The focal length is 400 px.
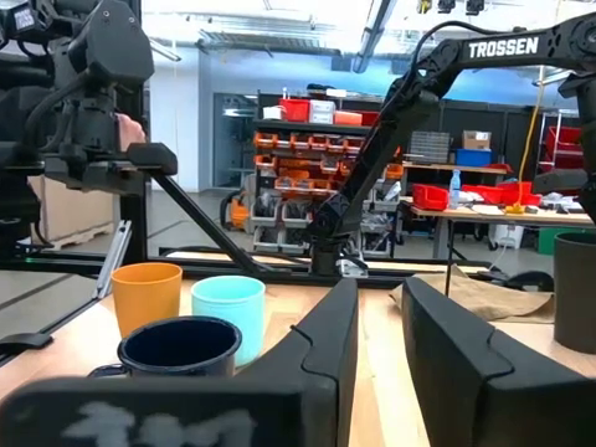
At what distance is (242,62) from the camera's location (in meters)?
5.466

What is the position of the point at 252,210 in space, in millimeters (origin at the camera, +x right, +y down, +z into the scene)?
(-267, -79, 2473)

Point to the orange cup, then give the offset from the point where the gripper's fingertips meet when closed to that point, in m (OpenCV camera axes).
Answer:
(144, 298), offset (-0.191, 0.065, 0.357)

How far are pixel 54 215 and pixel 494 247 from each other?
437.6 centimetres

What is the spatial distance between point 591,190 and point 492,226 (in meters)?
4.343

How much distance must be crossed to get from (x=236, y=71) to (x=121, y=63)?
5.496 meters

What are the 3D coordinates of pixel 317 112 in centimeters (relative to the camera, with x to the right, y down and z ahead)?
(11.8, -65.6, 237.1)

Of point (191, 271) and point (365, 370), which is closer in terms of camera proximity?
point (365, 370)

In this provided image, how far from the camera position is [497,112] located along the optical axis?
4396mm

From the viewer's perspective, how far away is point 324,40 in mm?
5019

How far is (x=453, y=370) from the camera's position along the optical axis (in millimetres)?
66

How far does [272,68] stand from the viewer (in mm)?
5436

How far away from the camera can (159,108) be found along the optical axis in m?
5.592

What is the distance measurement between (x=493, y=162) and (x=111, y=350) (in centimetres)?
458.7

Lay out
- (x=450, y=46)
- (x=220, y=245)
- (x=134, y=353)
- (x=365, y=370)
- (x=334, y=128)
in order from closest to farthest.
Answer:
(x=134, y=353) < (x=365, y=370) < (x=450, y=46) < (x=220, y=245) < (x=334, y=128)

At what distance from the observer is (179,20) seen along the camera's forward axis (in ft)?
17.145

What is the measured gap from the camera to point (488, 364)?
0.058 metres

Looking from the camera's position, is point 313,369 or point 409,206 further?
point 409,206
